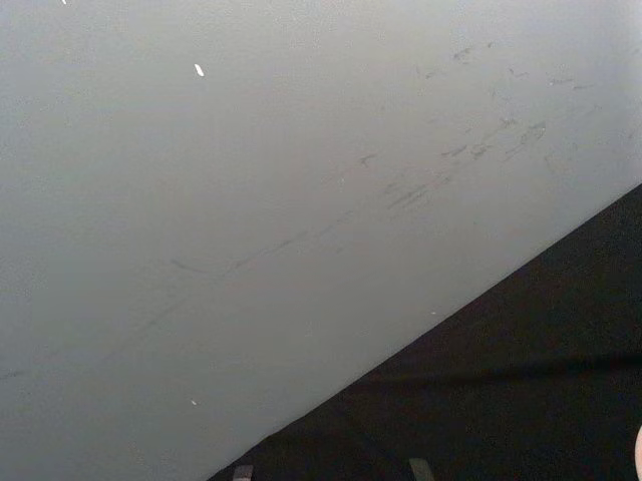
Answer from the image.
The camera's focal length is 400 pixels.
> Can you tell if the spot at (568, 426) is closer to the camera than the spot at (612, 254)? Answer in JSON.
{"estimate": true}
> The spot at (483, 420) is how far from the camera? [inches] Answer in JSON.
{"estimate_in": 13.2}
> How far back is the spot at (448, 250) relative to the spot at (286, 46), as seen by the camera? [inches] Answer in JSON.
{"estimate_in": 4.3}
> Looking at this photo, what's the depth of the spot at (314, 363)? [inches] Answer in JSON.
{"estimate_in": 17.6}
